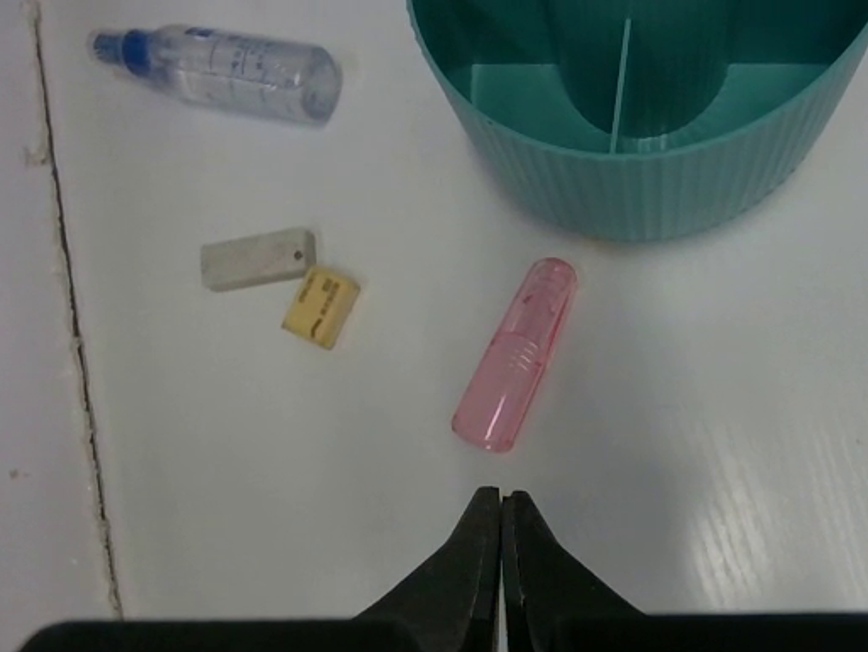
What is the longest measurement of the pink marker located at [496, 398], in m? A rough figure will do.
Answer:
0.08 m
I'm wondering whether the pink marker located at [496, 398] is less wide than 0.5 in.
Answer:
no
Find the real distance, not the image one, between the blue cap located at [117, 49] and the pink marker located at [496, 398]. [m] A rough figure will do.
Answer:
0.26 m
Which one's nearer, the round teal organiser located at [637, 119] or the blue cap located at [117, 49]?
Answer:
the round teal organiser
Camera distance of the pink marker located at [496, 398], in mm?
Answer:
274 mm
